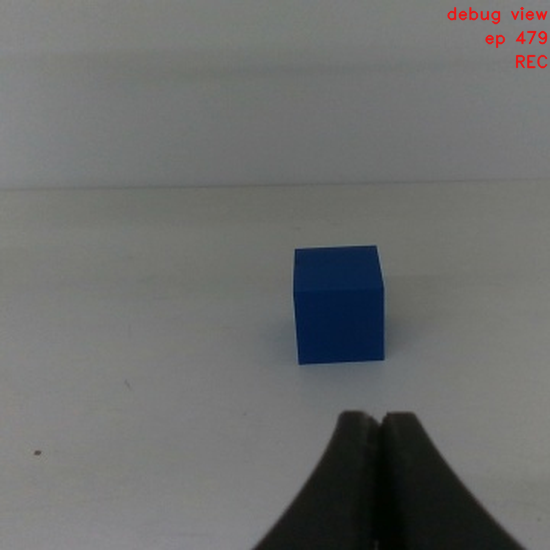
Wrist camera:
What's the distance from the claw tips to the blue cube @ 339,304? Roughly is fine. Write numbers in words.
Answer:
Twenty-six centimetres
